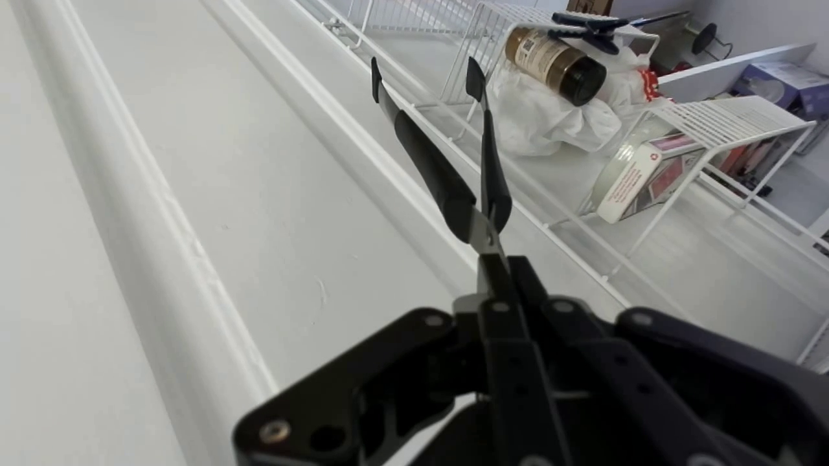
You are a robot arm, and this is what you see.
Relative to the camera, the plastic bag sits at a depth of 47 cm.
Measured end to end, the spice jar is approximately 11 cm.
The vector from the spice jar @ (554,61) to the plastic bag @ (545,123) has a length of 6 cm.
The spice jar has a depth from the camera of 47 cm.
